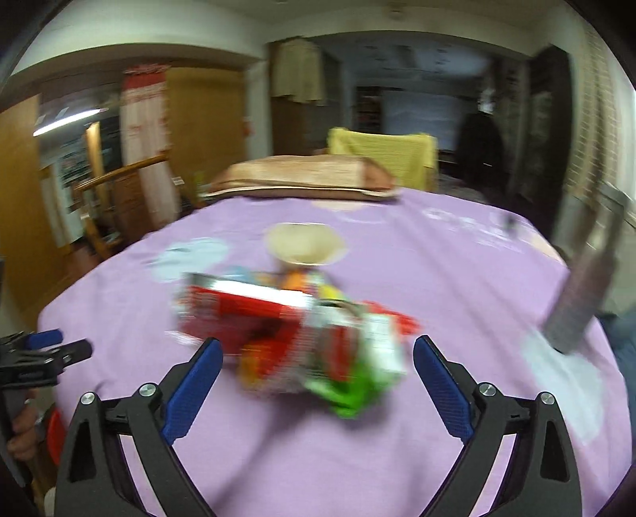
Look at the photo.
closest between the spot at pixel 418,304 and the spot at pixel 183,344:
spot at pixel 183,344
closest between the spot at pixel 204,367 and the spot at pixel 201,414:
spot at pixel 204,367
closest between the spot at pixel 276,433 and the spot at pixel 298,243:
spot at pixel 276,433
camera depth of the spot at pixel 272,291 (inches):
5.9
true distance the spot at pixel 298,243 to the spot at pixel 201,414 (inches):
8.1
